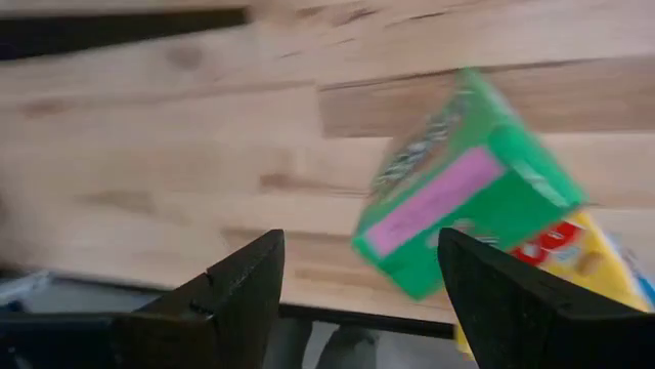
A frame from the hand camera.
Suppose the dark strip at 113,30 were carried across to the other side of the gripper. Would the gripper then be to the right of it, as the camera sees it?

No

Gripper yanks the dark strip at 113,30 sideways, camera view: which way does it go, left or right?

Right

